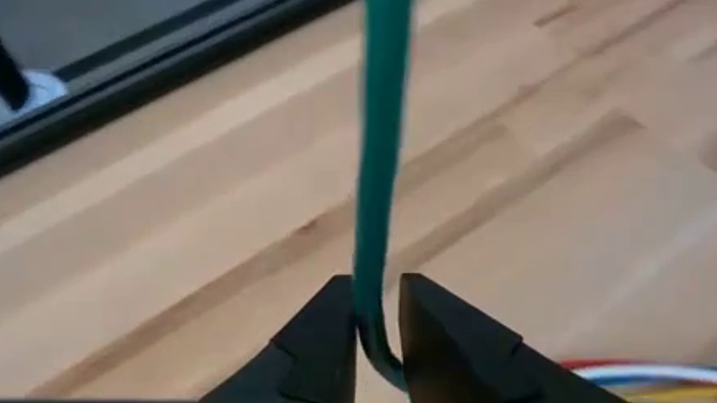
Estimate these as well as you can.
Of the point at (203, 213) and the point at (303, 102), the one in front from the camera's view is the point at (203, 213).
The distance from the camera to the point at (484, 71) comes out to fourteen inches.
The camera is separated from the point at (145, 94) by fourteen inches.
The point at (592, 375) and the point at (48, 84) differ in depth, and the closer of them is the point at (592, 375).
